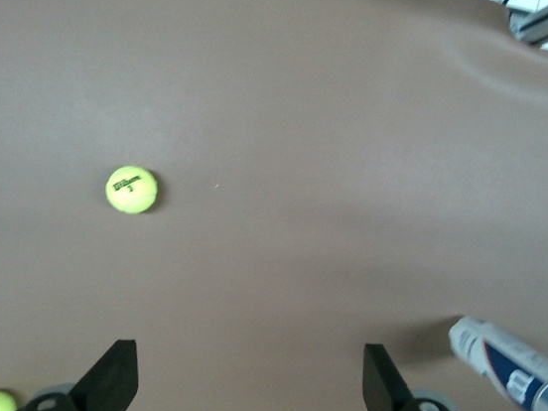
Is the strip of image to the left of the yellow-green tennis ball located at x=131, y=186 narrower than the strip to its right? Yes.
Drag the yellow-green tennis ball horizontally toward the nearest side edge of the frame. Which of its sides is at the back, right or left? Right.
